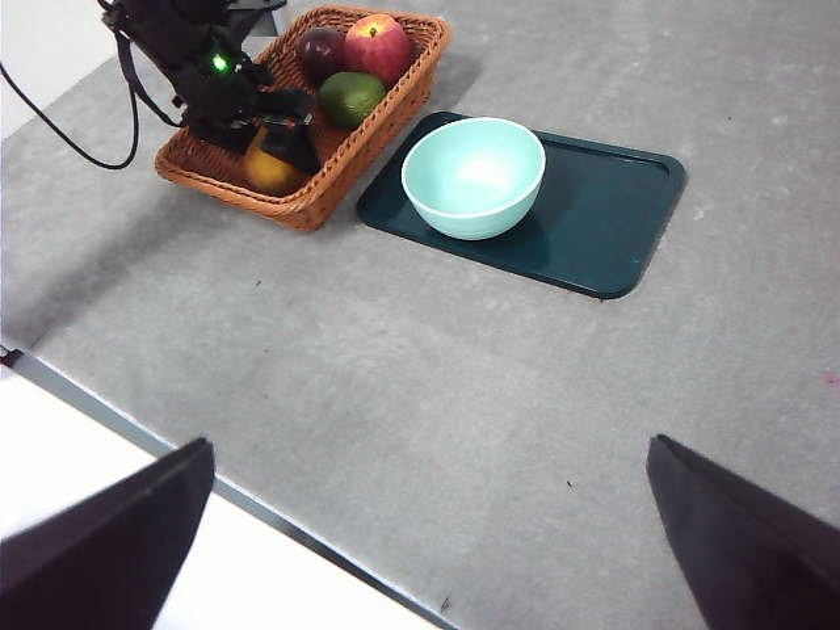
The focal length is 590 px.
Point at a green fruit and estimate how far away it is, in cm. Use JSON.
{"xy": [348, 95], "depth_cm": 58.2}
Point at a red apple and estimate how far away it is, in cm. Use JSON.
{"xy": [377, 45], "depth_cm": 59.5}
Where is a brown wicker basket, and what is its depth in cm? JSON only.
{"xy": [190, 163], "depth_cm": 58.7}
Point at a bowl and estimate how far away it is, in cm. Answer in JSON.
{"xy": [474, 173], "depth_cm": 54.1}
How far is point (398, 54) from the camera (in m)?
0.602
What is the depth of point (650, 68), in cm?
60.9
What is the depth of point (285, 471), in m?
0.426
